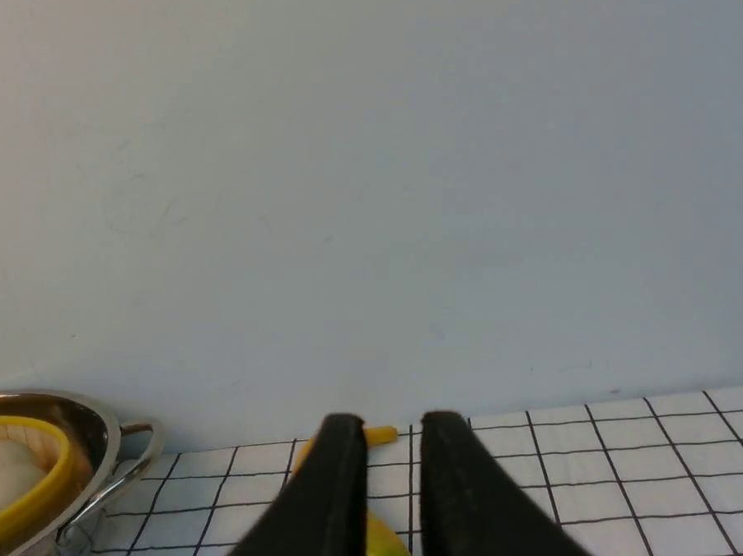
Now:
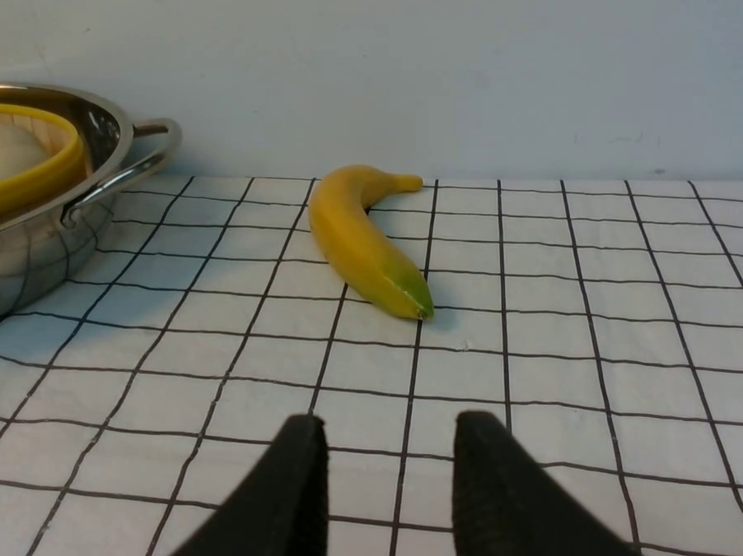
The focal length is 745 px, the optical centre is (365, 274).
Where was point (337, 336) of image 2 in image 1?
out of view
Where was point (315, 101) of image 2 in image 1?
[288, 370]
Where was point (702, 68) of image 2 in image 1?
[630, 301]
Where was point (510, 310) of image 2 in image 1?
out of view
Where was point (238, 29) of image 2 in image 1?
[212, 318]
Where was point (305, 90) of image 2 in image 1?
[277, 361]
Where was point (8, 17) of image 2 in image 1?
[1, 334]
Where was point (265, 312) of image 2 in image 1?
out of view
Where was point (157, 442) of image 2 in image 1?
out of view
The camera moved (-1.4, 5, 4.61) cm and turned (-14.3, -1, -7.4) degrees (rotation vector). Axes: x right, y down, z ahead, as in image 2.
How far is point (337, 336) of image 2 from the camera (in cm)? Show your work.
Same point in image 1: out of view, so can't triangulate
Estimated depth ≈ 42.4 cm
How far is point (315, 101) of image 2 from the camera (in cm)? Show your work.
Same point in image 1: (288, 370)
Lens distortion: small
Corrected for the turn = (288, 370) rotated by (14.3, 1, 7.4) degrees = (301, 174)
Disparity in y = 174 - 101 = 73 px
Pixels from centre = 174 - 274 = -100 px
Depth = (focal length × move down - pixels from centre × move ahead) / disparity = (745 × 5 - (-100) × 4.61) / 73 = (3725 - (-461)) / 73 = 4186 / 73 = 57.3 cm
